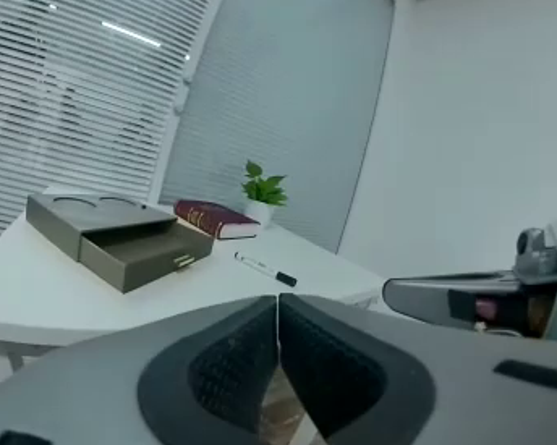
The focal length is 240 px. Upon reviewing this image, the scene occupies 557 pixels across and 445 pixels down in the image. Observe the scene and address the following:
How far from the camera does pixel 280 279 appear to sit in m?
0.468

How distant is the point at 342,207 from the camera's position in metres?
1.379

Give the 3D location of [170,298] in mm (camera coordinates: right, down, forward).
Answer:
(-140, 102, 305)

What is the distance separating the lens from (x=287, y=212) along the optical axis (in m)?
1.134

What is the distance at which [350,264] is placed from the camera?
2.297 ft

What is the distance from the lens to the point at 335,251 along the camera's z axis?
1.461 m

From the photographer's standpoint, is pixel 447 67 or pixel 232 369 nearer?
pixel 232 369

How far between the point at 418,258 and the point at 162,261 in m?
1.277

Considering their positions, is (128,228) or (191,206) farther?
(191,206)

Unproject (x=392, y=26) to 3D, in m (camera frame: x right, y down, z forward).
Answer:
(0.773, -1.279, 1.215)

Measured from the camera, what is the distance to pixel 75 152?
0.569 m

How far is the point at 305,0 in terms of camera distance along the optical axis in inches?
32.63

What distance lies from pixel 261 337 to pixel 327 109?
3.897 ft

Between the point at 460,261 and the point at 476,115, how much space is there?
31.34 inches

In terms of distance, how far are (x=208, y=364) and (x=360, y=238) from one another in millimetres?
1437

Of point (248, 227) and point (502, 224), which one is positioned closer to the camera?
point (248, 227)

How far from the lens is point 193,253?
1.390ft

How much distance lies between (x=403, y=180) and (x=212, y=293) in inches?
50.11

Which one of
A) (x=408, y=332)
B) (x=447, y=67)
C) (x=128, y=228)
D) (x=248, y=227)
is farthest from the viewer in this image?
(x=447, y=67)

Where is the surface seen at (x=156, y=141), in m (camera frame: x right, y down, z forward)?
(-0.394, -0.251, 0.704)

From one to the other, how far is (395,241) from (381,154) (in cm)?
52.4

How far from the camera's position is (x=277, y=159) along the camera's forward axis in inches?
39.86

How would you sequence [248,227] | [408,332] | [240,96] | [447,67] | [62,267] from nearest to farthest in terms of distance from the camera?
[408,332] → [62,267] → [248,227] → [240,96] → [447,67]
